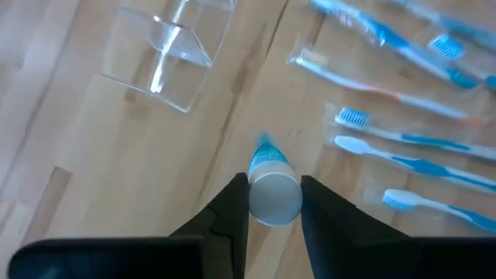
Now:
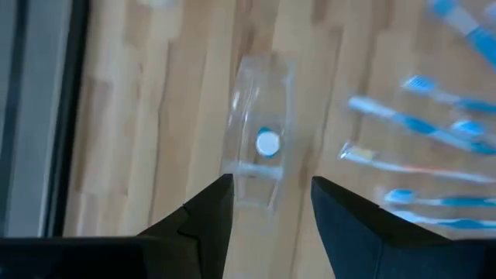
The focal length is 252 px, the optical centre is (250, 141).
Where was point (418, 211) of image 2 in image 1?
[372, 143]
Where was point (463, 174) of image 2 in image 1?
[433, 106]
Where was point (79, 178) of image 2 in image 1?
out of view
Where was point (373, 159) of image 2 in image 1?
[327, 69]
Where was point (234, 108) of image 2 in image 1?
out of view
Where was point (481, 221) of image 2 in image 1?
[445, 166]
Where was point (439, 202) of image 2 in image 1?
[398, 136]
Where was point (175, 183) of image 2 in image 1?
[82, 58]
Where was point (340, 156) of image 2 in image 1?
[290, 59]
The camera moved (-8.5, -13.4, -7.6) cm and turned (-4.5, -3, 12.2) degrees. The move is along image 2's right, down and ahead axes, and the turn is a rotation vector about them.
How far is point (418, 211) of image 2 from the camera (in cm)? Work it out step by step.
In image 1: (372, 143)
Lens distortion: small
Without the rotation = (372, 143) rotated by (4.5, 3, -12.2) degrees = (385, 95)
Shift in y = 95 - 211 = -116 px
Pixels from centre = 95 - 141 = -46 px
Depth = (focal length × move down - pixels from centre × move ahead) / shift = (252 × (-13.4) - (-46) × (-7.6)) / (-116) = (-3376.8 - 349.6) / (-116) = -3726.4 / (-116) = 32.1 cm
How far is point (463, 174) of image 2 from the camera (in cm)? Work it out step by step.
In image 1: (433, 106)
Lens distortion: small
Without the rotation = (433, 106) rotated by (4.5, 3, -12.2) degrees = (443, 42)
Shift in y = 42 - 174 = -132 px
Pixels from centre = 42 - 141 = -99 px
Depth = (focal length × move down - pixels from centre × move ahead) / shift = (252 × (-13.4) - (-99) × (-7.6)) / (-132) = (-3376.8 - 752.4) / (-132) = -4129.2 / (-132) = 31.3 cm
